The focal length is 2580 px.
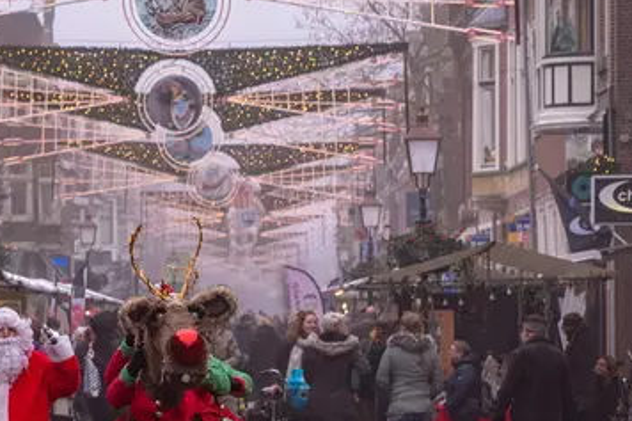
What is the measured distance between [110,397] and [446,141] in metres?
63.2

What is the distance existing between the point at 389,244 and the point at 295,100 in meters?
10.1

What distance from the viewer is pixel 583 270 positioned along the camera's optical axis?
1155 inches

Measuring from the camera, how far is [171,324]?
13.9 meters

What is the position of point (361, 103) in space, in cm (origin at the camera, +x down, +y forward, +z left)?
(-204, 4952, -87)

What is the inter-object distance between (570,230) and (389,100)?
1204cm

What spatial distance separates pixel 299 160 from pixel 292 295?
5.02 meters

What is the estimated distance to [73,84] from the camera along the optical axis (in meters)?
47.8

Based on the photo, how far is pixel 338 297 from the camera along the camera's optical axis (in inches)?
2803

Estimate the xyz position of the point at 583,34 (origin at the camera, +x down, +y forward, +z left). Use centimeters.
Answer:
(-301, 4446, -458)

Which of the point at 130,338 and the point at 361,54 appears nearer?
the point at 130,338

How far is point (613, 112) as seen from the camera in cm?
4203

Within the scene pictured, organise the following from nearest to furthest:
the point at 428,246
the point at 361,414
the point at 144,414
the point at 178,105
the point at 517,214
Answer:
the point at 144,414
the point at 361,414
the point at 428,246
the point at 178,105
the point at 517,214

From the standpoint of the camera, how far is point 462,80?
7169 centimetres

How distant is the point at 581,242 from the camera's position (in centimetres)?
4001

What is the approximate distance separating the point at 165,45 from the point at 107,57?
33.5 feet

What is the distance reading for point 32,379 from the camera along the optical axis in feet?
46.8

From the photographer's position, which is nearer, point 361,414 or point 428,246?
point 361,414

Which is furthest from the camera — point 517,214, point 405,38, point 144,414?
point 405,38

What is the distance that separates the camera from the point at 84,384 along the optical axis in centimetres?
2700

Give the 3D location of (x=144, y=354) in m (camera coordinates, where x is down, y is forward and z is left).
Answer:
(0.77, 13.88, 0.92)

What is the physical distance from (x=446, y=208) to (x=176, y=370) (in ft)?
209

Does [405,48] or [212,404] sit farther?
[405,48]
